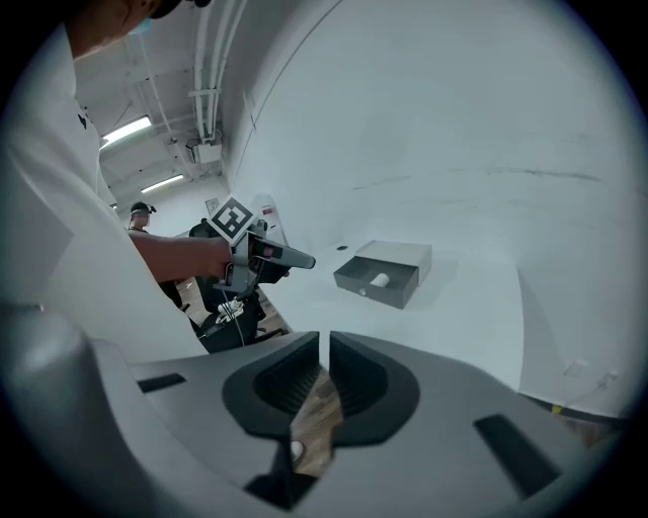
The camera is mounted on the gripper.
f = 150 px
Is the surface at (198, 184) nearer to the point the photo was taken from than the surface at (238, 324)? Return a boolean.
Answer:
False
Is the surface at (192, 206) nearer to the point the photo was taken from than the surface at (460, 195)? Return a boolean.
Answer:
False
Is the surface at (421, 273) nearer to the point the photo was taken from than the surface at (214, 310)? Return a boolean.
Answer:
True
